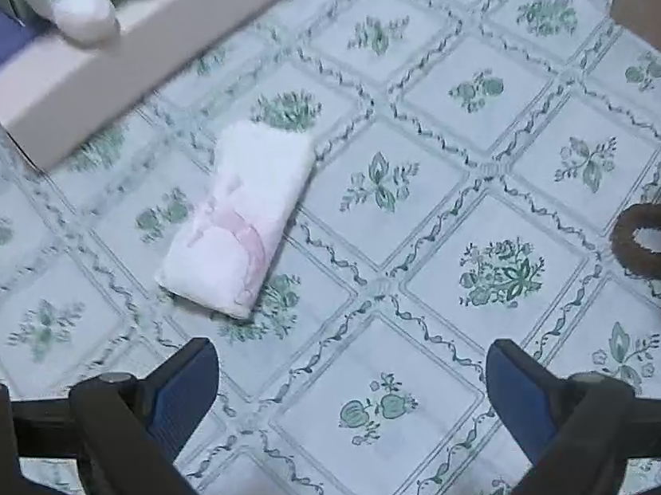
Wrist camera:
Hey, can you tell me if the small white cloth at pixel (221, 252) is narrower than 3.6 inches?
yes
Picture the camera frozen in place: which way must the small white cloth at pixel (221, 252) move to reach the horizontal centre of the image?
right
